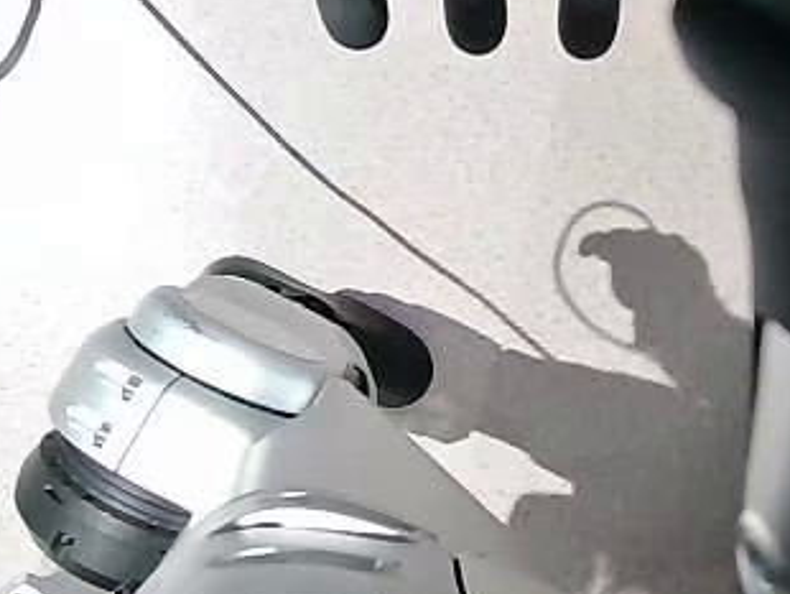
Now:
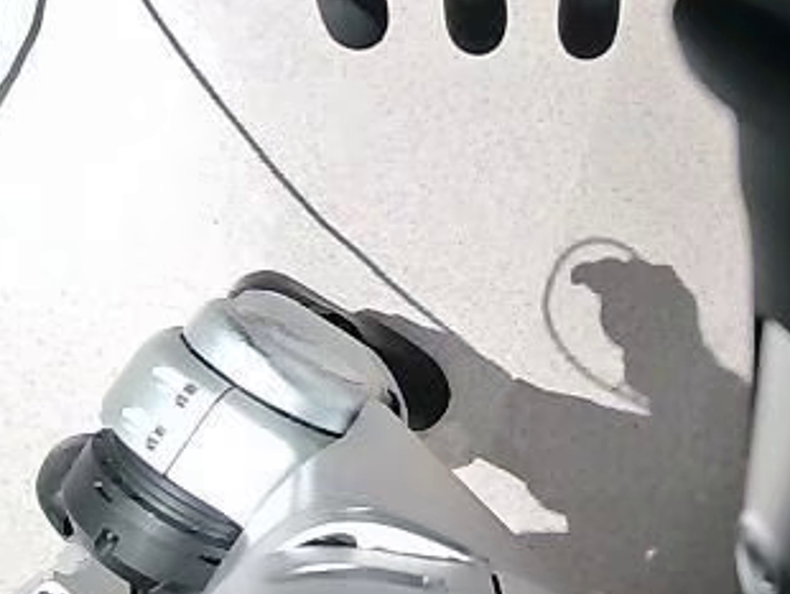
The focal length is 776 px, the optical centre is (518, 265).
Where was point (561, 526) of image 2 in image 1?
[562, 488]
